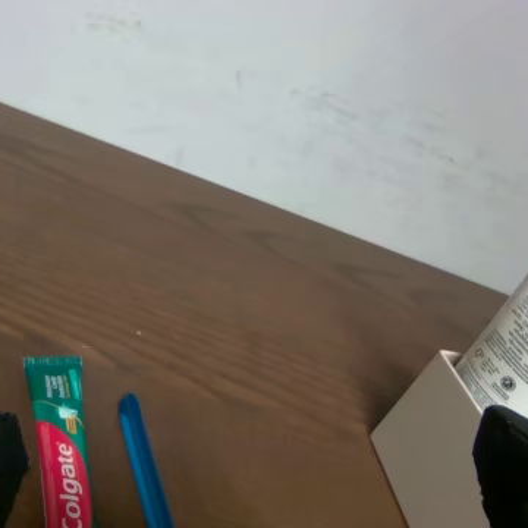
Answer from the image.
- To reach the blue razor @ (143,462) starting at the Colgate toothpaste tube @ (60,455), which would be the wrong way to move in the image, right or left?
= left
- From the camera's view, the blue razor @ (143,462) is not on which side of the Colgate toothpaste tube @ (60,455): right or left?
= left
